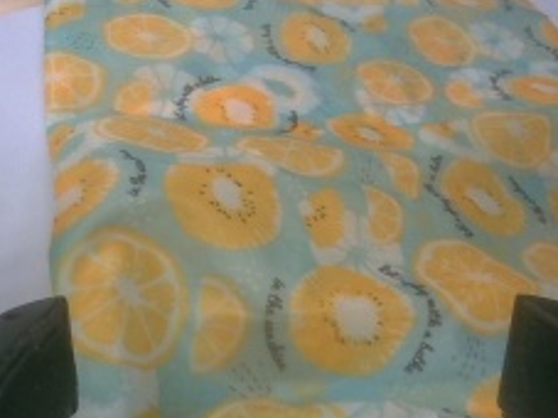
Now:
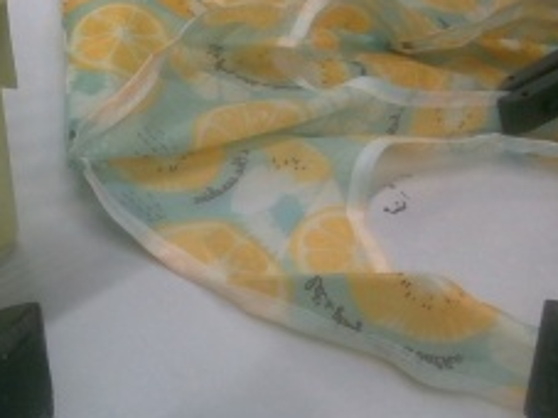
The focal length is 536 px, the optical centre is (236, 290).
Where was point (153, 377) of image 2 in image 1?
out of view
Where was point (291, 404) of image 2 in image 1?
out of view
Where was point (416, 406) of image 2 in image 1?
out of view
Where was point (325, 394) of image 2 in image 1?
out of view
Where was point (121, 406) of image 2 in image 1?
out of view
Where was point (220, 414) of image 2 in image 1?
out of view
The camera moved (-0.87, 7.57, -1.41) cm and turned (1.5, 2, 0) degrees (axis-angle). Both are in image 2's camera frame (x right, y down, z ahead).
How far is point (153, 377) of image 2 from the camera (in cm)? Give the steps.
Match in image 1: out of view, so can't triangulate
Estimated depth ≈ 15.4 cm
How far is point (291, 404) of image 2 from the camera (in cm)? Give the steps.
Match in image 1: out of view, so can't triangulate
Estimated depth ≈ 15.7 cm
